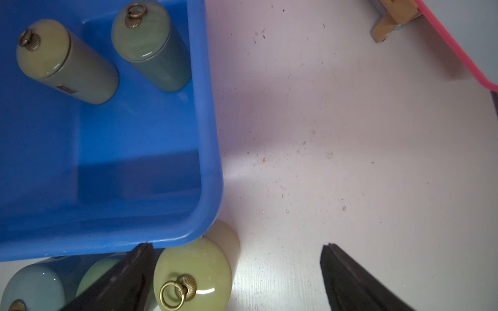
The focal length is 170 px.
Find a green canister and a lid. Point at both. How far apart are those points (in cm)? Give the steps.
Green canister: at (147, 42), depth ≈ 21.7 cm
Lid: at (142, 22), depth ≈ 21.4 cm
Difference across the image ≈ 2.2 cm
Depth difference = 21.7 - 21.4 = 0.3 cm
Straight-line distance = √(difference across the image² + depth difference²) = √(2.2² + 0.3²) = 2.2 cm
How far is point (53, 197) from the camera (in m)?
0.269
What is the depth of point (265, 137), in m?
0.271
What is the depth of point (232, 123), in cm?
28.0
